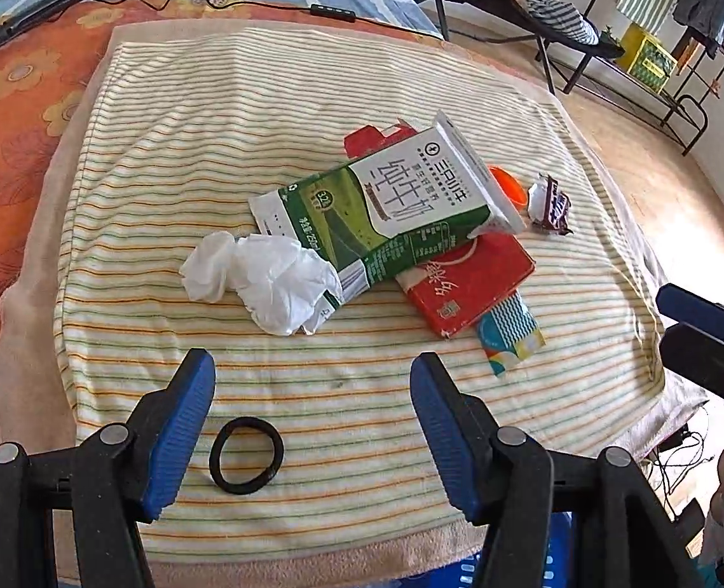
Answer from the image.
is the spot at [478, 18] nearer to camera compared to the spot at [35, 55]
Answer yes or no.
No.
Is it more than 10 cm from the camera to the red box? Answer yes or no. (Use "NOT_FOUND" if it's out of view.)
Yes.
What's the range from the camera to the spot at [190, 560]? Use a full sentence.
Relative to the camera, the spot at [190, 560] sits at a depth of 14.3 cm.
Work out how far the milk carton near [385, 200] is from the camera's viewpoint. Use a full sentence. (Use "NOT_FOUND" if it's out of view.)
The depth at the milk carton near [385, 200] is 22.3 cm.
